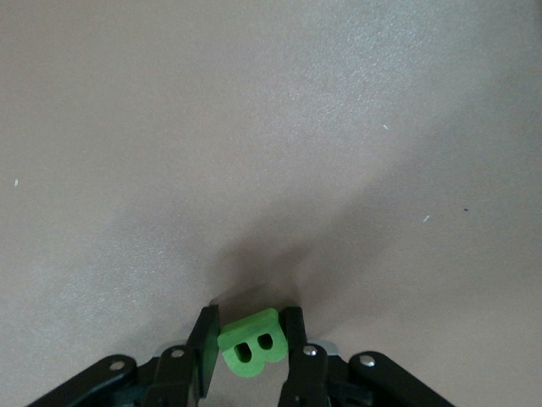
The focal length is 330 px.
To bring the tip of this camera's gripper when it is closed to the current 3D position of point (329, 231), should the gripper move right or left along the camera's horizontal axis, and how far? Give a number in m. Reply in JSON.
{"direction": "right", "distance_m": 0.037}

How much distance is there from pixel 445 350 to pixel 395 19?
15.3cm

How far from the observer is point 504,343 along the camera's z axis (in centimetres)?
15.3

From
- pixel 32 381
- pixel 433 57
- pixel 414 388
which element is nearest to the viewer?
pixel 414 388

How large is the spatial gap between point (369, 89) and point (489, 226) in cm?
8.3

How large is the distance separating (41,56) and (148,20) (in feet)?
0.176

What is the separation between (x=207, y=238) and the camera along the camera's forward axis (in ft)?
0.509

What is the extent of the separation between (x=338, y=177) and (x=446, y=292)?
7.4 centimetres

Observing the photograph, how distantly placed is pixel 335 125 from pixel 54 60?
0.438 ft

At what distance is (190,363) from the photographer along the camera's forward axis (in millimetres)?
110

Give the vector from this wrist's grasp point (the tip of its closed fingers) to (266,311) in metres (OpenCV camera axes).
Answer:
(0.008, -0.010, -0.012)

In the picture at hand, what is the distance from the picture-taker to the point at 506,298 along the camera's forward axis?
0.150 m

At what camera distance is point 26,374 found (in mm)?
167

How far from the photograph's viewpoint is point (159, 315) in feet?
0.526

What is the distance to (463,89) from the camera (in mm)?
143

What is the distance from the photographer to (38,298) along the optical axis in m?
0.163

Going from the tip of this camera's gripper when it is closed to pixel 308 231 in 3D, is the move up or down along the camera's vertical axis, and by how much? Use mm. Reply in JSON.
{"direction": "up", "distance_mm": 47}

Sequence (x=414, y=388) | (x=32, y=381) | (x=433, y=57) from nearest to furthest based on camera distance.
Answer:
(x=414, y=388), (x=433, y=57), (x=32, y=381)

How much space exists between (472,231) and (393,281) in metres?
0.042

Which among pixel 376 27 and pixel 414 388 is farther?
pixel 376 27

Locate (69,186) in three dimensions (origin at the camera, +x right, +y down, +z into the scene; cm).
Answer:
(-9.8, -0.9, 15.6)

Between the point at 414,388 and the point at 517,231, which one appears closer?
the point at 414,388

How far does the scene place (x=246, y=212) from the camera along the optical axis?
0.153 metres

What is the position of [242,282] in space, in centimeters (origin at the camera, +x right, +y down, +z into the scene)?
(-1.4, 3.7, 15.6)

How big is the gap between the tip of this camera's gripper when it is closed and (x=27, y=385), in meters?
0.120

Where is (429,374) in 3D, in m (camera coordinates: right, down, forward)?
(0.075, 0.081, 0.156)
